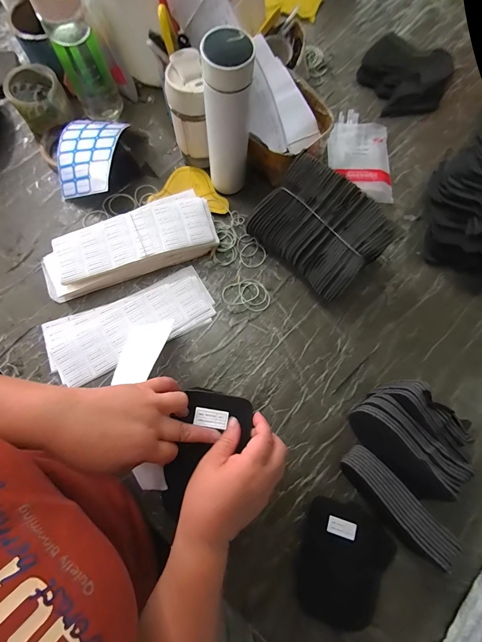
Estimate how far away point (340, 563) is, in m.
0.40
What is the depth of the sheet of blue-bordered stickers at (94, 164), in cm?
50.5
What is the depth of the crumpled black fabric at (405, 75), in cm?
58.7
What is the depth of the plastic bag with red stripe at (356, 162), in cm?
56.4
